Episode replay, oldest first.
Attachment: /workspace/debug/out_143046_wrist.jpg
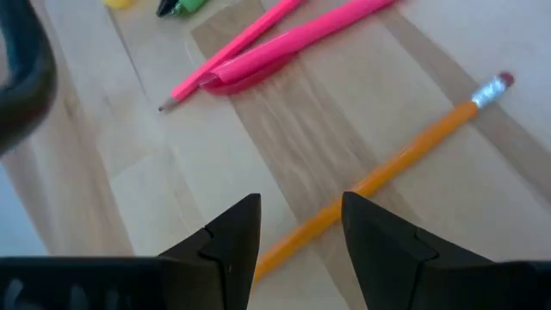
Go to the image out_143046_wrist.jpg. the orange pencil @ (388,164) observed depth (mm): 128
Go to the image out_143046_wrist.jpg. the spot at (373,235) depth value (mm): 79
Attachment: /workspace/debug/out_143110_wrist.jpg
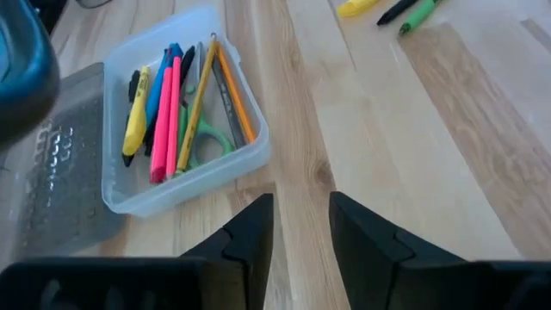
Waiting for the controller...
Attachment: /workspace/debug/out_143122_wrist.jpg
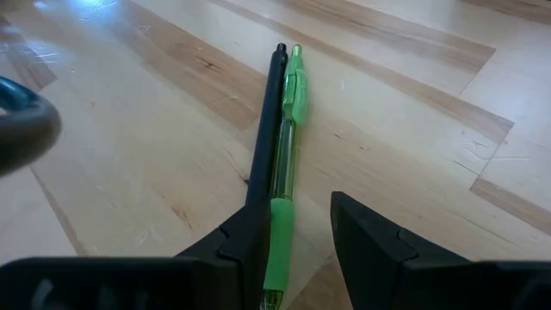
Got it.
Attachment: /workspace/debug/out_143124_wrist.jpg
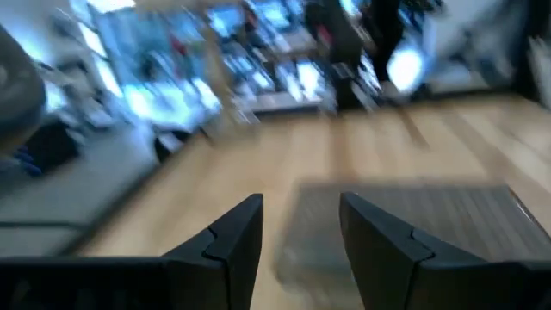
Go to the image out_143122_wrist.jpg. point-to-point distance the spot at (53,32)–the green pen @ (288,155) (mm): 248
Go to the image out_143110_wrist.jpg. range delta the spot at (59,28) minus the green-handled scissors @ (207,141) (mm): 232
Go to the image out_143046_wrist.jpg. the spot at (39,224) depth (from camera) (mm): 170
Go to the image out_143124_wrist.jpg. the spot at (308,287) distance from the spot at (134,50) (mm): 4111
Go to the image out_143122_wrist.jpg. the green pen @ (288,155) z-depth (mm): 127
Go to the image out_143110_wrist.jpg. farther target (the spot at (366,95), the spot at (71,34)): spot at (71,34)
